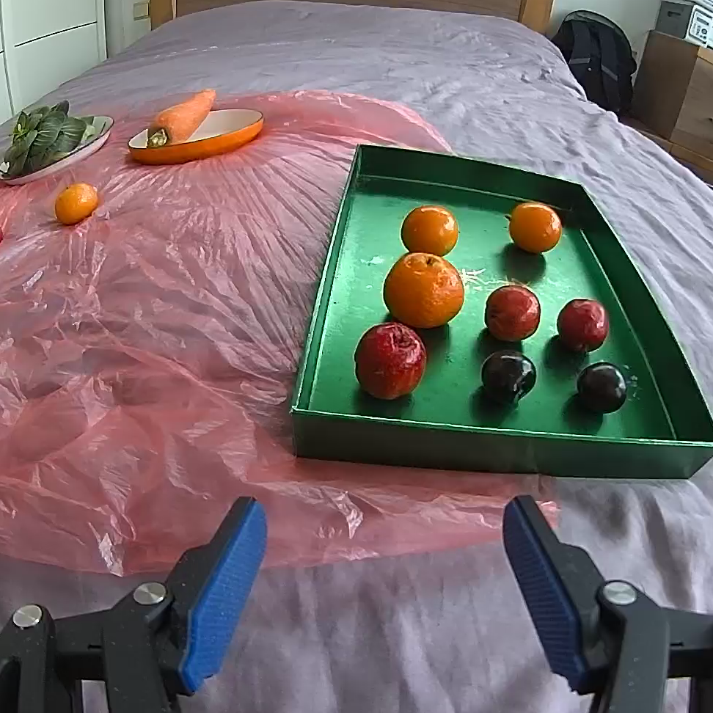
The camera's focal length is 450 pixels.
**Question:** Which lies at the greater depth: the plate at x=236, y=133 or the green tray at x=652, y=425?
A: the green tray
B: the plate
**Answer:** B

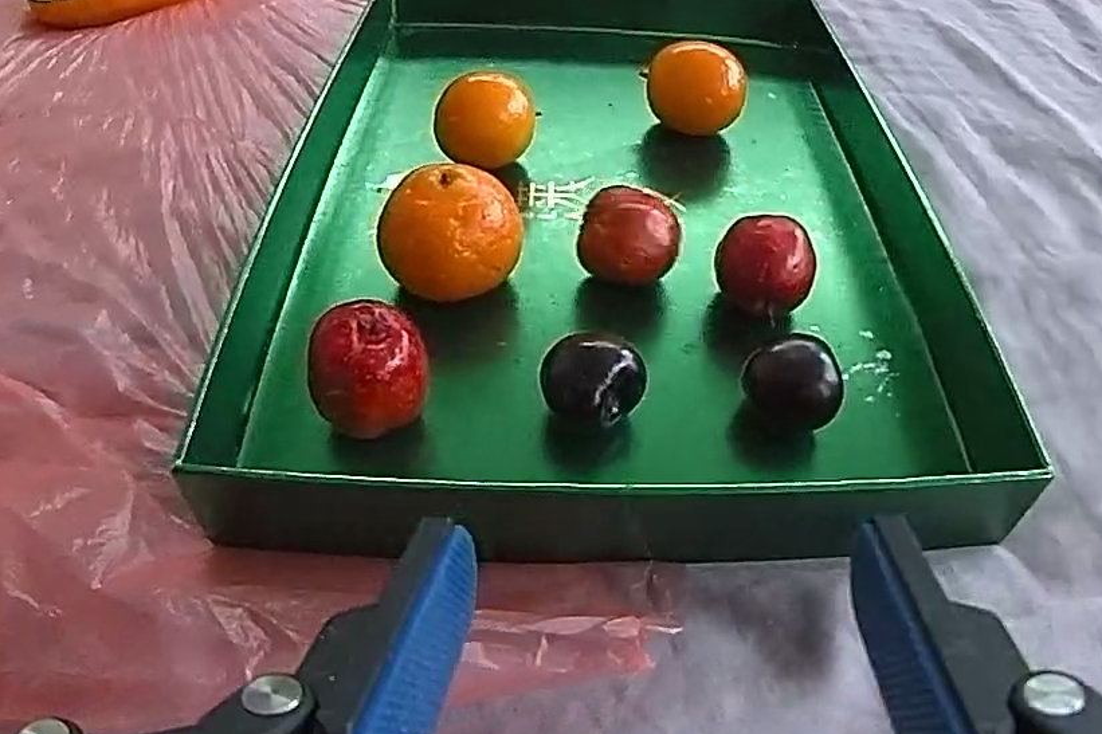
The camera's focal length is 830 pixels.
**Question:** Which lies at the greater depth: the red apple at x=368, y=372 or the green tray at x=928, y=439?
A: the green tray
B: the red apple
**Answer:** A

